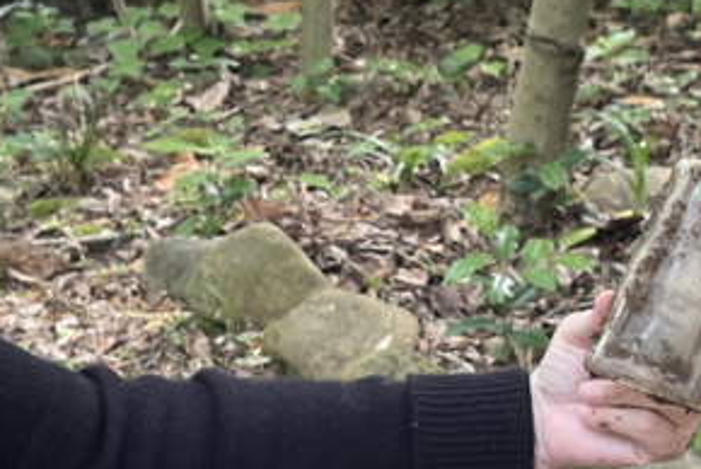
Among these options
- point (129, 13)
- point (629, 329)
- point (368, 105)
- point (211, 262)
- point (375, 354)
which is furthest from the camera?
point (129, 13)

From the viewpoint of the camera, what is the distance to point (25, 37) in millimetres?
7229

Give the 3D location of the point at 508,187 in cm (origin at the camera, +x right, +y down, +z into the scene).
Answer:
(49, -15, 398)

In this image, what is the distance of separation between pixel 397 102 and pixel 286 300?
87.5 inches

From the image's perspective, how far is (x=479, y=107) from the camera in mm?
5644

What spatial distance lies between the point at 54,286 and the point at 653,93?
2.63 meters

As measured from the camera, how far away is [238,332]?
3806 millimetres

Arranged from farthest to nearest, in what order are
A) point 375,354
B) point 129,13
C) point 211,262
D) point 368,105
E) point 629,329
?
point 129,13 → point 368,105 → point 211,262 → point 375,354 → point 629,329

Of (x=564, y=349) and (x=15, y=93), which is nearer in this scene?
(x=564, y=349)

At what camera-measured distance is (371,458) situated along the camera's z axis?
1.74 metres

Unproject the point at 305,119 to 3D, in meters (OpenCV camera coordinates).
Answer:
(-0.21, -0.52, 5.73)

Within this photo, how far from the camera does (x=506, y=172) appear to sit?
4.03 metres

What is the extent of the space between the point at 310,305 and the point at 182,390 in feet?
5.76

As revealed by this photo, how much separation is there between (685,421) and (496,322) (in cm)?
132

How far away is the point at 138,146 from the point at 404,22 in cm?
195

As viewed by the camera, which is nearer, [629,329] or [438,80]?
[629,329]

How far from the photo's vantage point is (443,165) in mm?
4698

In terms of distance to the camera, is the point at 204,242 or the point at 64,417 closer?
the point at 64,417

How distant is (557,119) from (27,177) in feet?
8.11

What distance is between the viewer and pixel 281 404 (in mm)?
1755

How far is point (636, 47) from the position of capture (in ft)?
19.3

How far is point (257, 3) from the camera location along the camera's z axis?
744cm

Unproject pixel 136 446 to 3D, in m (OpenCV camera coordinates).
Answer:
(-0.30, 0.29, 1.72)
